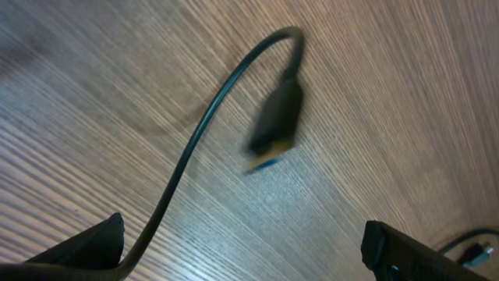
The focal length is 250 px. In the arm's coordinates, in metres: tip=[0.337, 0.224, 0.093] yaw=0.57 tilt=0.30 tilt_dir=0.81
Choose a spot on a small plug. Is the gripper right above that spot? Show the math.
Small plug: pixel (475, 256)
Where the gripper would land: (207, 140)
Error right in the image ≈ 0.328 m
Error up in the image ≈ -0.180 m
Image right, in the arm's axes = (cos(yaw), sin(yaw)) = (cos(0.57), sin(0.57)) = (0.842, 0.540)
Image up, in the arm's axes = (-sin(yaw), cos(yaw)) = (-0.540, 0.842)
Move = error right × image right + error up × image up = 0.328 × (0.842, 0.540) + (-0.180) × (-0.540, 0.842) = (0.373, 0.026) m
Goal = tip + move = (0.337, 0.224) + (0.373, 0.026) = (0.710, 0.250) m
Length of the move = √(0.373² + 0.026²) = 0.374 m
Lined up (within 0.02 m)? 0.374 ≥ 0.02, so no
